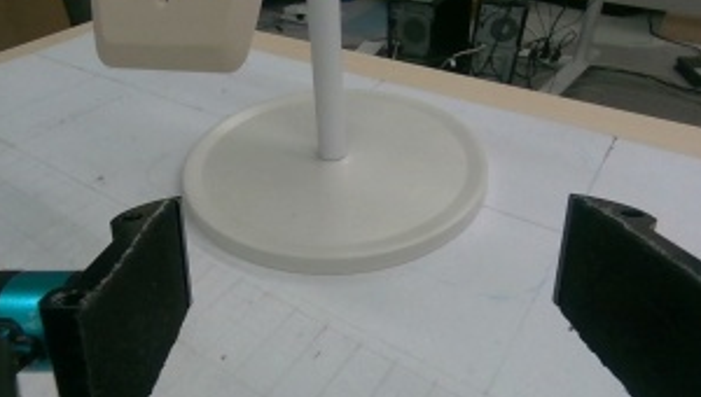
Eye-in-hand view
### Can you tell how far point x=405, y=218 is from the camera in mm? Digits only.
300

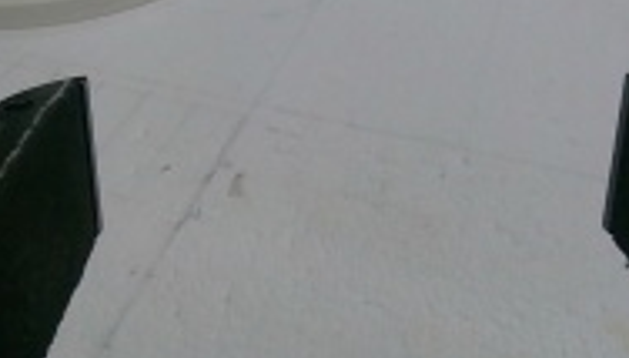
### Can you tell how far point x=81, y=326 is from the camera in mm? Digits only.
196

